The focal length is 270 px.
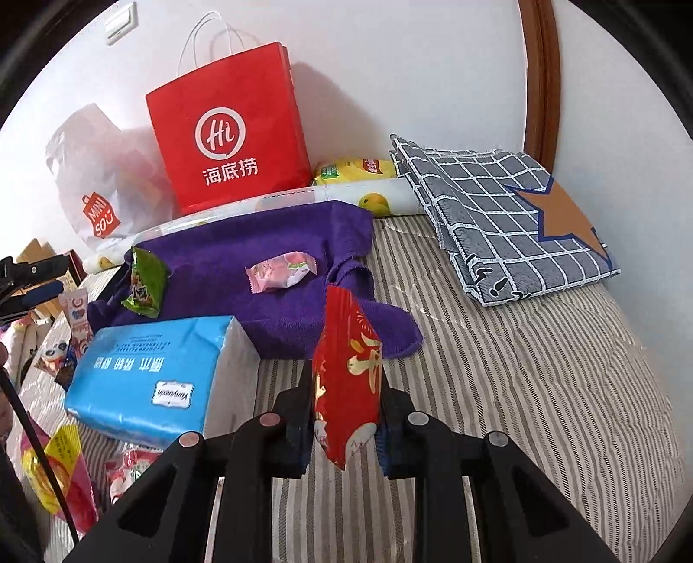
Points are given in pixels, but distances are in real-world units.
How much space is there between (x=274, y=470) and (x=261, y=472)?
10mm

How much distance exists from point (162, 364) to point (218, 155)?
1.078 ft

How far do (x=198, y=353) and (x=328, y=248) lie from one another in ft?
0.619

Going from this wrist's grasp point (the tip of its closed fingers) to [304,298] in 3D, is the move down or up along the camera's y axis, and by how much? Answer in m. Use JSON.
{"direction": "up", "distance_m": 0.039}

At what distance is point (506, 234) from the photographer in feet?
0.799

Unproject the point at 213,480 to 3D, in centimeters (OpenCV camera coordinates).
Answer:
(-4.0, 5.6, 6.2)

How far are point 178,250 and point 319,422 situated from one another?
1.203 ft

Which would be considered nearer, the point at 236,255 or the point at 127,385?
the point at 127,385

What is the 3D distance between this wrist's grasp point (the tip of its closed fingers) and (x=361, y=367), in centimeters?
4.6

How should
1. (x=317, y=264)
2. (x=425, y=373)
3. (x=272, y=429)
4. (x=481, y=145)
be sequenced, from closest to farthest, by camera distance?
(x=272, y=429)
(x=425, y=373)
(x=317, y=264)
(x=481, y=145)

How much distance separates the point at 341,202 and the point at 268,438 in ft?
0.965

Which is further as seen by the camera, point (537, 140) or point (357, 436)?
point (537, 140)

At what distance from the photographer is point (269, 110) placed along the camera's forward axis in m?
0.281

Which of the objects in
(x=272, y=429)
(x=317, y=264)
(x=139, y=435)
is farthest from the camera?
(x=317, y=264)

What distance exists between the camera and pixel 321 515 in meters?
0.113

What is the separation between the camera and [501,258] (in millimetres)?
213

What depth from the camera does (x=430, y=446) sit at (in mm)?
64

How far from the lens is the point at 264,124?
11.63 inches

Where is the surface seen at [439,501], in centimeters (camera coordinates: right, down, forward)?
(2.2, 4.6, 4.5)

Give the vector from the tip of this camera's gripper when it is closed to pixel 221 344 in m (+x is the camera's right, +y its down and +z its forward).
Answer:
(-0.071, -0.011, 0.013)

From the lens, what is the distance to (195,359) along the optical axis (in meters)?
0.131

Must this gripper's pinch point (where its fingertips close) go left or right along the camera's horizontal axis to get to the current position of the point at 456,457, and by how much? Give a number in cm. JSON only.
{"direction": "right", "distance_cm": 3.0}

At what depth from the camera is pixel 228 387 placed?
0.449ft

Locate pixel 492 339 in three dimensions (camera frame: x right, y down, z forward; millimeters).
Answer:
(121, 31, 188)

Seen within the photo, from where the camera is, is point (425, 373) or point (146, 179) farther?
point (146, 179)

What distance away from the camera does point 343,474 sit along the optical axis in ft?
0.432

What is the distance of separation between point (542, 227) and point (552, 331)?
155 mm
